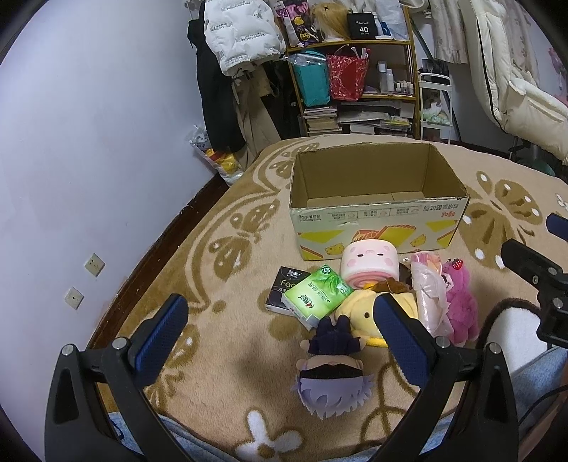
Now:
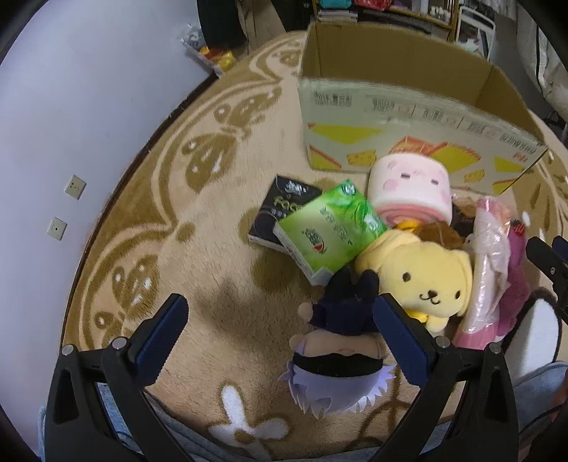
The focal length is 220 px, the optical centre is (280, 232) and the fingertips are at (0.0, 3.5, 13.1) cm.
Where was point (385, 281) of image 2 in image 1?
[354, 319]
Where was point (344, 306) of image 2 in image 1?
[329, 336]
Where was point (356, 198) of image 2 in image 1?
[331, 275]
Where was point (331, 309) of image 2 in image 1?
[321, 340]
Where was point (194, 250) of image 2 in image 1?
[227, 318]
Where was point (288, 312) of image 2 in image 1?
[294, 351]
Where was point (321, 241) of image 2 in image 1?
[310, 301]
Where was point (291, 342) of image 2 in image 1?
[297, 365]
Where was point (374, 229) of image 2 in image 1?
[344, 292]
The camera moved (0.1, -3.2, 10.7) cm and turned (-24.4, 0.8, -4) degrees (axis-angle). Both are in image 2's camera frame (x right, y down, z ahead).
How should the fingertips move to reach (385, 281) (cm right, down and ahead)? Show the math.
In image 1: (354, 319)
Lens distortion: too large to triangulate
Estimated depth ≈ 14.5 cm
Right of the camera ≈ 7.7 cm
Down from the camera ≈ 3.6 cm
Offset = (right, down, depth) - fingertips = (7.7, 3.6, 14.5) - (0.0, 3.5, 13.1) = (7.7, 0.1, 1.4) cm
Between the fingers? no
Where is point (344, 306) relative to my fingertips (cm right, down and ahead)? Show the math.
In image 1: (329, 336)
Lens distortion: too large to triangulate
Estimated depth ≈ 13.7 cm
Right of the camera ≈ 4.2 cm
Down from the camera ≈ 5.0 cm
Offset = (right, down, depth) - fingertips = (4.2, 5.0, 13.7) - (0.0, 3.5, 13.1) = (4.2, 1.5, 0.6) cm
Between the fingers? maybe
